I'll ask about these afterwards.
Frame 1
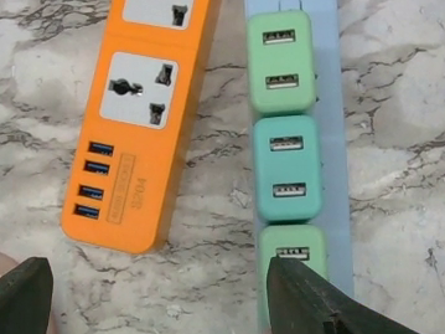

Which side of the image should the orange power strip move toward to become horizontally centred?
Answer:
Right.
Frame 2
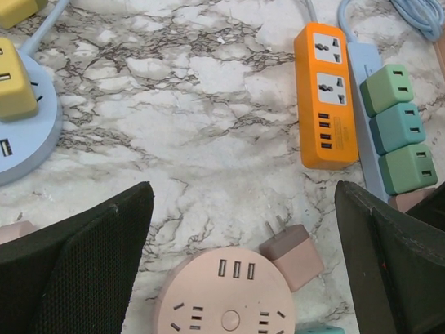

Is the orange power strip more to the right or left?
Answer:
Right.
